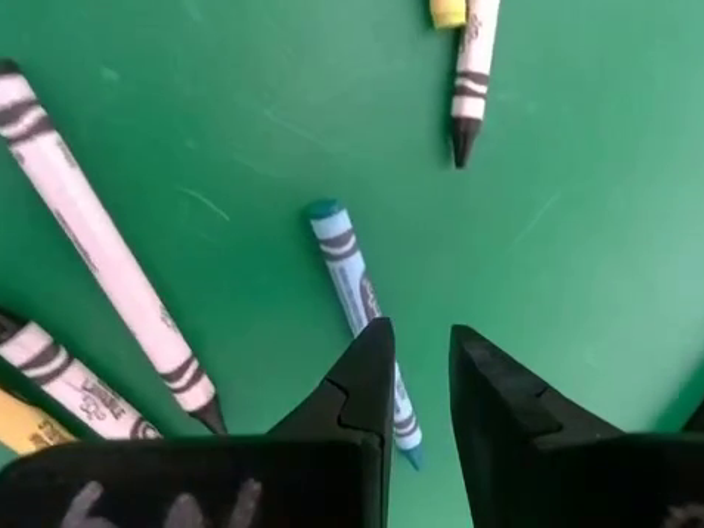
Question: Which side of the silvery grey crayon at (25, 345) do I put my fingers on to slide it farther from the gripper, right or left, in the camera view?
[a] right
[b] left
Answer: [a] right

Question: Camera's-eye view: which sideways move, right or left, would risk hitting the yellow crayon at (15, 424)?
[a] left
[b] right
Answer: [a] left

